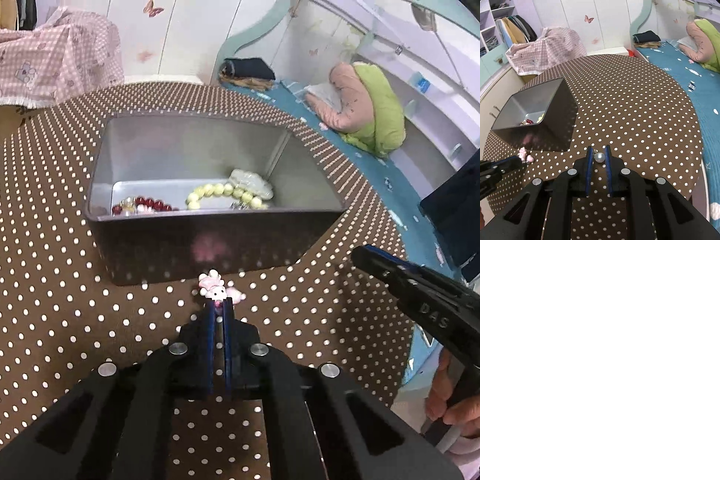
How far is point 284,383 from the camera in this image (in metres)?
0.06

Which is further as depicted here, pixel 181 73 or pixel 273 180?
pixel 181 73

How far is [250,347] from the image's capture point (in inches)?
3.19

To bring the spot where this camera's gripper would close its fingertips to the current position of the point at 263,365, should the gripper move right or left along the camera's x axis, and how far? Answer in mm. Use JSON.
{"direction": "right", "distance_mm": 20}

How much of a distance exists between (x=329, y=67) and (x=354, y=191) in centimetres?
194.9

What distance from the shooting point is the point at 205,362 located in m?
0.07

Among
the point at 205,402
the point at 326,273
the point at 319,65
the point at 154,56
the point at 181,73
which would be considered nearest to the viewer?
the point at 205,402

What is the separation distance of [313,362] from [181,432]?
0.339ft

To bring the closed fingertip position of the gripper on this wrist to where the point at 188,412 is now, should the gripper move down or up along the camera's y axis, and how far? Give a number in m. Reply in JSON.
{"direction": "down", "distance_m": 0.061}

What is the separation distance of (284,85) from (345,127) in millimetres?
708

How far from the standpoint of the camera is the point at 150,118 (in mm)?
129

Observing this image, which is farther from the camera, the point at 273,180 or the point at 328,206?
the point at 273,180

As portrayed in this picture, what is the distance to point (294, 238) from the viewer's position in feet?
0.48

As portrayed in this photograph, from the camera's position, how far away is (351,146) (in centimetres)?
124.2

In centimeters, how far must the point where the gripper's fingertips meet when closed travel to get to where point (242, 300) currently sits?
3.0

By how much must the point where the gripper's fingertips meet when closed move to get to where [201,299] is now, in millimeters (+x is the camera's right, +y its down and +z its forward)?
(-14, 1, 18)

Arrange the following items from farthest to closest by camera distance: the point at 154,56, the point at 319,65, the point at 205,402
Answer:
the point at 319,65, the point at 154,56, the point at 205,402

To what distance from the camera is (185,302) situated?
0.14m

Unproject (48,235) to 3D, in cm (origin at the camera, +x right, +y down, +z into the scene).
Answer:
(-14.7, -0.5, 13.0)

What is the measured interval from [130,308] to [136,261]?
3.6 centimetres

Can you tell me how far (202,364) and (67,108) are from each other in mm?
381

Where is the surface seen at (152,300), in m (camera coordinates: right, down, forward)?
(-0.056, 0.039, 0.135)

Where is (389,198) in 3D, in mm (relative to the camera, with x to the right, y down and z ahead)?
(804, -224, 1023)

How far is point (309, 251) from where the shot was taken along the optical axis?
0.20 metres

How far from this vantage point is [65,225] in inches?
5.51

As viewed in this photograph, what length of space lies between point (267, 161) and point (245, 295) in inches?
4.84
